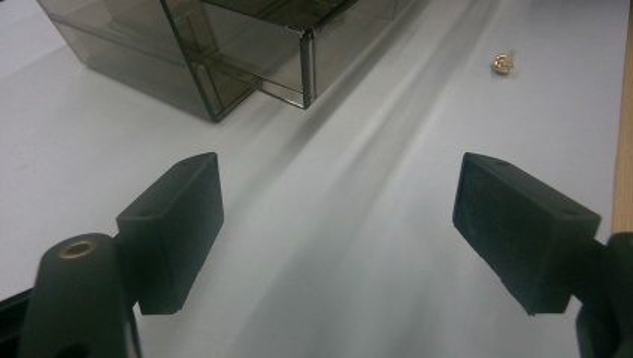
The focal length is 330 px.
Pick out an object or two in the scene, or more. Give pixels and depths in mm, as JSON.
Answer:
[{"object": "sheet", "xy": [502, 63], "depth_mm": 184}]

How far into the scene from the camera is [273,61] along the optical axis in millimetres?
124

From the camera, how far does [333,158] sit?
0.511 feet

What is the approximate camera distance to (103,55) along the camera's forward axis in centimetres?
19.6

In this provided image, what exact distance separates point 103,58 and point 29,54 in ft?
0.350

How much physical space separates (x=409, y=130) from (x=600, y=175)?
83 millimetres

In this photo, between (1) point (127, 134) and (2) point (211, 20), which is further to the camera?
(1) point (127, 134)

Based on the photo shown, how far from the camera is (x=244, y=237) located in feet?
0.436

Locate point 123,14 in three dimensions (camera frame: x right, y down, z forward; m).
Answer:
(-0.089, -0.076, 0.149)

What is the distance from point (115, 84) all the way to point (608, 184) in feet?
0.901

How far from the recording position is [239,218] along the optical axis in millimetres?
139

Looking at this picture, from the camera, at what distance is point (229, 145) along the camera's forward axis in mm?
167

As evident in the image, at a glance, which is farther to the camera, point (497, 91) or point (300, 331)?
point (497, 91)

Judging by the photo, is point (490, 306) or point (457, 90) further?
point (457, 90)

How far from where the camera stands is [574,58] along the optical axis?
192mm

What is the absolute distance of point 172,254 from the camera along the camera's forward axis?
73 mm

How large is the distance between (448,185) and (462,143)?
0.091ft

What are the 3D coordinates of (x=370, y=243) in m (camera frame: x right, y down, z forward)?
(0.021, 0.025, 0.127)
